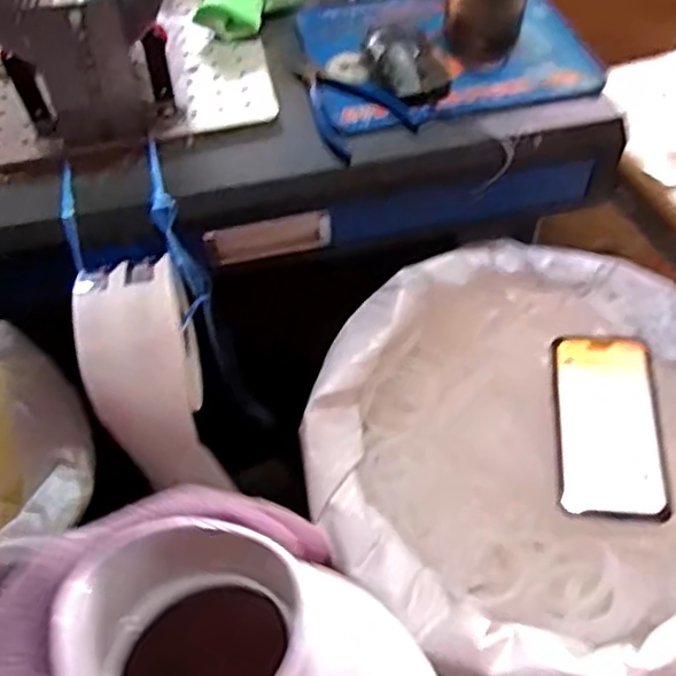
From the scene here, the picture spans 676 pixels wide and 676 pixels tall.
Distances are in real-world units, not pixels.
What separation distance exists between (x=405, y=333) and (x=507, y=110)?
22.0 cm

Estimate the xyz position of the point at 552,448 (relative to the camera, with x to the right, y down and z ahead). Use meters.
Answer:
(0.180, 0.090, 0.620)

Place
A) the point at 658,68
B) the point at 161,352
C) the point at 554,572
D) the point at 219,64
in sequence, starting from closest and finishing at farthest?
the point at 161,352 < the point at 554,572 < the point at 219,64 < the point at 658,68

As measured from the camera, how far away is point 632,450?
0.606 meters

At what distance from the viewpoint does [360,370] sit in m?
0.642

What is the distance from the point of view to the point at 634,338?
0.662 meters

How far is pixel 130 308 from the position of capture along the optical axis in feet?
1.710

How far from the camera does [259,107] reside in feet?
2.056

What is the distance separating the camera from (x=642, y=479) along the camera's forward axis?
59.1 centimetres

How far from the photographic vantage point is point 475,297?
702mm

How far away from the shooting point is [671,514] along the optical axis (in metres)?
0.590

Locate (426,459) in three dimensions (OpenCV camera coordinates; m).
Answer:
(0.076, 0.104, 0.644)

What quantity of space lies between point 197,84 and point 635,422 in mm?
491

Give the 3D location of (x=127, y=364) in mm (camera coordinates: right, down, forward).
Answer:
(-152, 17, 517)

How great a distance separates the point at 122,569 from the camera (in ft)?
0.832

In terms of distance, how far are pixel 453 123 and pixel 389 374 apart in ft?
0.776

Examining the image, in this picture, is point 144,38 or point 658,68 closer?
point 144,38

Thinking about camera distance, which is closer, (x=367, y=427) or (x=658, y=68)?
(x=367, y=427)

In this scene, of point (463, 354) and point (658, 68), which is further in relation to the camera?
point (658, 68)

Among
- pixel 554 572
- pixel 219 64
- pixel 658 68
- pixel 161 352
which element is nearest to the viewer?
pixel 161 352

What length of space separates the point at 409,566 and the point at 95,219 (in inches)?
14.71

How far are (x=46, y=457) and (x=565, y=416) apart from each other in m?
0.524

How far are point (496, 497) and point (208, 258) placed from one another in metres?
0.317
